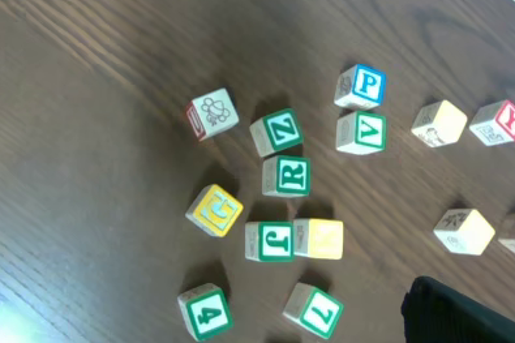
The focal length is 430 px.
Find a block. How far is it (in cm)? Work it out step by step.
Position in the image: (214, 210)
Opposite edges: (201, 229), (228, 193)
Span in pixels = √((228 − 201)² + (229 − 193)²) = 45 px
True span ≈ 3.4 cm
Distance = focal length × true span / span in pixels = 430 × 3.4 / 45 = 32.5 cm
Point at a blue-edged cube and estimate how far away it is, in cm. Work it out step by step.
Position in the image: (363, 81)
Opposite edges: (338, 83), (383, 91)
Span in pixels = √((383 − 338)² + (91 − 83)²) = 46 px
True span ≈ 3.9 cm
Distance = focal length × true span / span in pixels = 430 × 3.9 / 46 = 36.5 cm
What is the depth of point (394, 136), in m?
0.40
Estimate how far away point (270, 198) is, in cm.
36.6
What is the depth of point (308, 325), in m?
0.33
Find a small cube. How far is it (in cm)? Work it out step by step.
Position in the image: (202, 303)
Opposite edges: (196, 289), (214, 335)
Span in pixels = √((214 − 196)² + (335 − 289)²) = 49 px
True span ≈ 3.5 cm
Distance = focal length × true span / span in pixels = 430 × 3.5 / 49 = 30.7 cm
